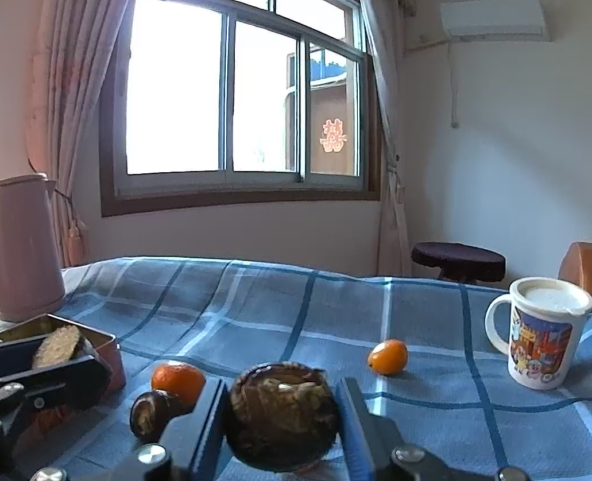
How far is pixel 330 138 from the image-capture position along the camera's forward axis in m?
2.28

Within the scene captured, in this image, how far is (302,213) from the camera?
1965 mm

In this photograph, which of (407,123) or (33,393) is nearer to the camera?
(33,393)

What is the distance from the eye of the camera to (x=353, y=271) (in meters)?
2.40

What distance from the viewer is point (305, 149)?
200.4 centimetres

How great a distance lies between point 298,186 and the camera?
195.6 centimetres

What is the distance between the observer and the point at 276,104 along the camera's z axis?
6.196ft

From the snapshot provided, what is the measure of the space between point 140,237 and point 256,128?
0.88m

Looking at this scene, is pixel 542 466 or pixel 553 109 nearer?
pixel 542 466

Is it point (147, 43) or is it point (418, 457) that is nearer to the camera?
point (418, 457)

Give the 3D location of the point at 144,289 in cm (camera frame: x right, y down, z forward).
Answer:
(-22.9, 6.8, 49.4)

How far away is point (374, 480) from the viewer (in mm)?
64

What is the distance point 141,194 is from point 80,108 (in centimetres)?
45.6

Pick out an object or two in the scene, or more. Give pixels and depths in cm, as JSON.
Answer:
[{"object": "round dark brown fruit shell", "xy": [283, 422], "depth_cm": 9.4}, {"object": "pink kettle", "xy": [11, 247], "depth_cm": 41.4}]

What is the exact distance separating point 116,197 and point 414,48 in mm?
2425

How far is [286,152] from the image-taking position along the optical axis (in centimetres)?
199.2

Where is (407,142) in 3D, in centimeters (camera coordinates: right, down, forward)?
(87.5, -79.6, 260.5)

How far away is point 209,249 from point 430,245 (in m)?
1.44
